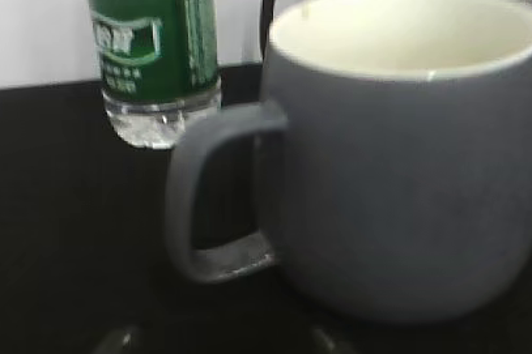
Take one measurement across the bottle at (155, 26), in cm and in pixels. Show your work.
Actual span ≈ 5.5 cm
Opposite edges: (93, 31), (214, 23)
Apparent span = √((214 - 93)² + (31 - 23)²) = 121 px
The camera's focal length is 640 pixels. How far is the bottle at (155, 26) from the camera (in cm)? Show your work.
Depth = focal length · actual span / apparent span = 640 · 5.5 / 121 = 29.1 cm
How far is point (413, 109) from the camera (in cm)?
15.9
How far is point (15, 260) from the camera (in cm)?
24.2
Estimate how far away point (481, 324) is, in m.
0.196
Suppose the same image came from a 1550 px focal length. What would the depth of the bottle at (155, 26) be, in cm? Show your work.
Depth = focal length · actual span / apparent span = 1550 · 5.5 / 121 = 70.5 cm
